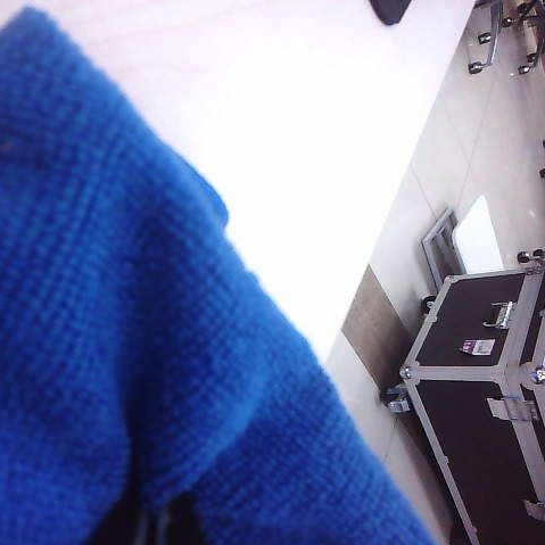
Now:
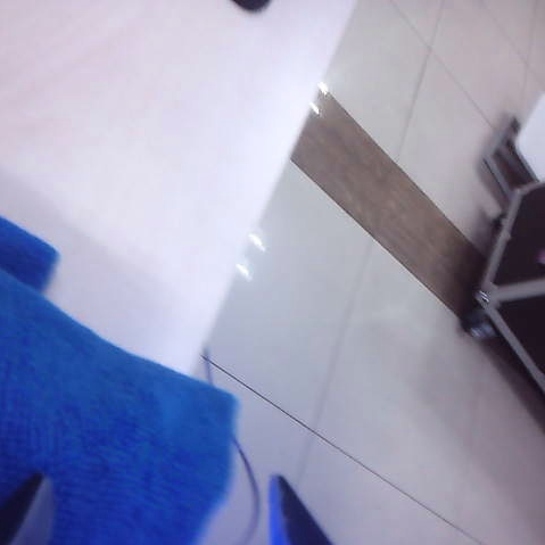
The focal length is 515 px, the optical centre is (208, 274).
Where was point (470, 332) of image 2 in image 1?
[387, 404]
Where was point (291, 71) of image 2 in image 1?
[407, 96]
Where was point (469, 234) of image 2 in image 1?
[398, 309]
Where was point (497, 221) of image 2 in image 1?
[425, 302]
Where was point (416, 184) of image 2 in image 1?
hidden
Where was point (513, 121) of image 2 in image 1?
[451, 213]
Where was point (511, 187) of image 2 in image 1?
[441, 273]
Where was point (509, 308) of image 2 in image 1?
[427, 387]
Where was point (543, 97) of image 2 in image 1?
[480, 198]
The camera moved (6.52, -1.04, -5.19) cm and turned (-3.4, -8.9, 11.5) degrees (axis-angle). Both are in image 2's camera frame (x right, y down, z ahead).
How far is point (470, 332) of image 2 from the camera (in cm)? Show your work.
Same point in image 1: (387, 404)
Lens distortion: small
Corrected for the turn = (387, 404) rotated by (3.4, 8.9, -11.5) degrees = (501, 332)
Shift in x = 501 − 470 = 31 px
Pixels from centre = 501 − 208 = 293 px
Depth = (focal length × move right − pixels from centre × move ahead) / shift = (515 × 6.52 − 293 × (-5.19)) / 31 = (3357.8 − (-1520.67)) / 31 = 4878.47 / 31 = 157.4 cm
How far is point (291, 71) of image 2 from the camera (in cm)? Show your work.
Same point in image 1: (407, 96)
Lens distortion: small
Corrected for the turn = (407, 96) rotated by (3.4, 8.9, -11.5) degrees = (464, -2)
Shift in x = 464 − 291 = 173 px
Pixels from centre = 464 − 208 = 256 px
Depth = (focal length × move right − pixels from centre × move ahead) / shift = (515 × 6.52 − 256 × (-5.19)) / 173 = (3357.8 − (-1328.64)) / 173 = 4686.44 / 173 = 27.1 cm
